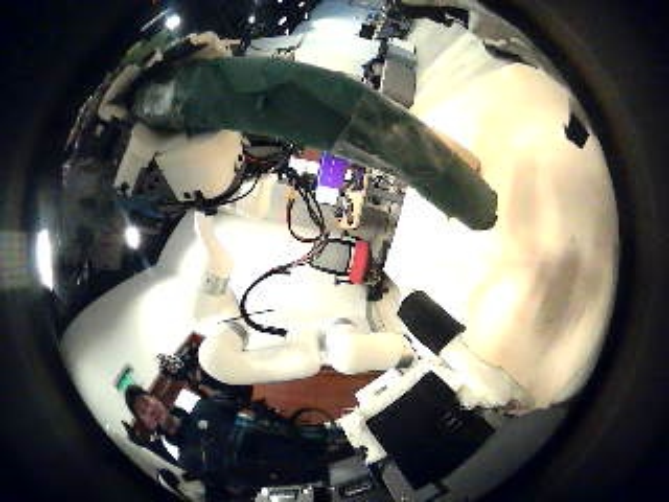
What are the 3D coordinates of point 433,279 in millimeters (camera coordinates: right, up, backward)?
(303, -95, -405)

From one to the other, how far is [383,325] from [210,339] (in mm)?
1920

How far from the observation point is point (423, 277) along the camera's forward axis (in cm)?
45.3

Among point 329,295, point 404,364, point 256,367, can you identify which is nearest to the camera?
point 256,367

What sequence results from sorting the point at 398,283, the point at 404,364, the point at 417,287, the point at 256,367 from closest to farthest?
the point at 256,367, the point at 404,364, the point at 417,287, the point at 398,283

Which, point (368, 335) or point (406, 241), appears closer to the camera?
point (368, 335)

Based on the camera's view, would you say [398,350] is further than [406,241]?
No

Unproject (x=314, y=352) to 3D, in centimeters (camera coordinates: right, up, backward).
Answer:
(-3.4, -23.4, -30.8)

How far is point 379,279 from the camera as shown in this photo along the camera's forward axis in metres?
2.02

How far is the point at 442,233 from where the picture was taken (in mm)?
406

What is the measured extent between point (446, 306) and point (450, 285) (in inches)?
2.18

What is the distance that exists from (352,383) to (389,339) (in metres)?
1.52

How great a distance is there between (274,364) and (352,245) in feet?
5.92

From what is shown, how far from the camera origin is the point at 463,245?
12.67 inches

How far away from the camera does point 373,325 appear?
2.00m

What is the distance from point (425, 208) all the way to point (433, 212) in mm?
53

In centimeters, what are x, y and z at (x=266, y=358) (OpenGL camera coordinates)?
(-13.2, -23.2, -27.0)

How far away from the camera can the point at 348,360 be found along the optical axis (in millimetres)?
279

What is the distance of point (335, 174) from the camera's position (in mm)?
1818

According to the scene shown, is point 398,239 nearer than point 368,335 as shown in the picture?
No

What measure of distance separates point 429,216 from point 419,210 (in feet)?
0.24

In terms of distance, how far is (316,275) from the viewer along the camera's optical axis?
2362mm

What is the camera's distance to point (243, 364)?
24.1 cm
